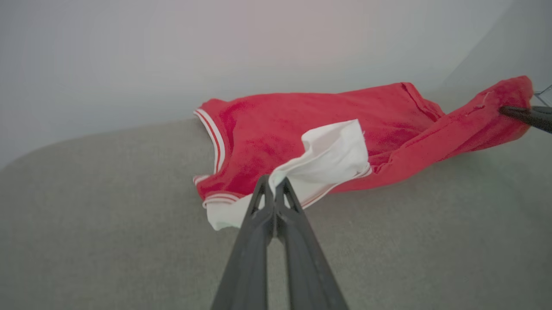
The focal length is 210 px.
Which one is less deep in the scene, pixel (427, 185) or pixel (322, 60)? Pixel (427, 185)
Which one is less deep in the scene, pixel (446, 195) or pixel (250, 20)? Pixel (446, 195)
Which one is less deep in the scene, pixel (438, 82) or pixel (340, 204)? Pixel (340, 204)
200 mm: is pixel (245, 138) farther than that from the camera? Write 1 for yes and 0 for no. 1
